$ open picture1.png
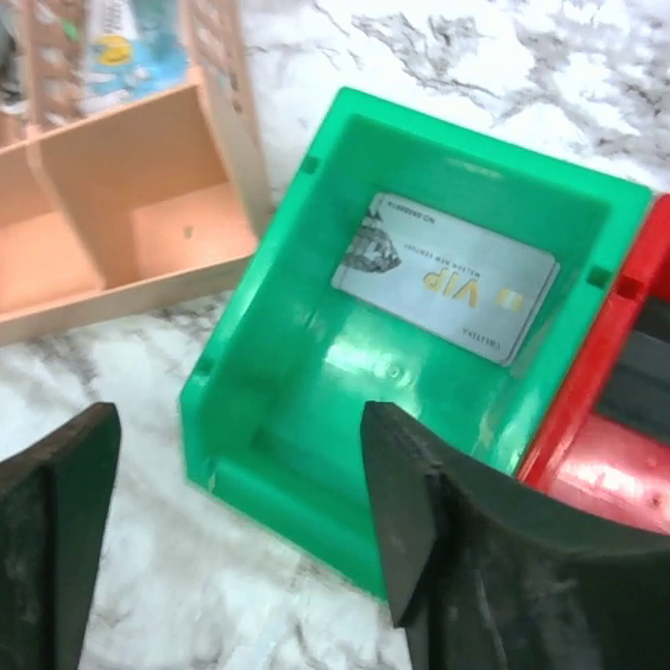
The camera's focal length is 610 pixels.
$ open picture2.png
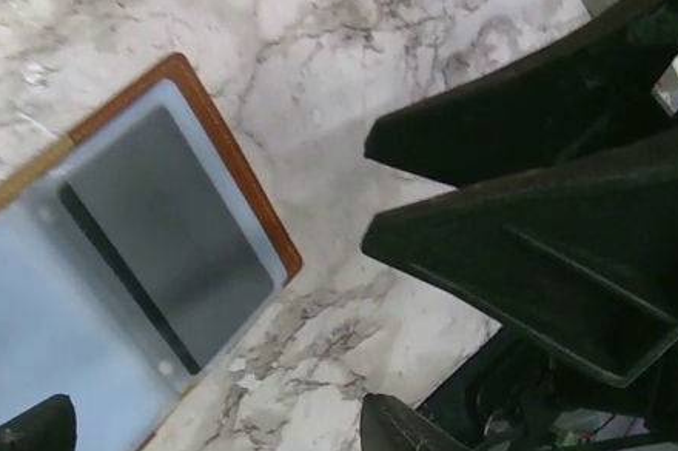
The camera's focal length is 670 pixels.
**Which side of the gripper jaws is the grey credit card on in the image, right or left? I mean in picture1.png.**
Right.

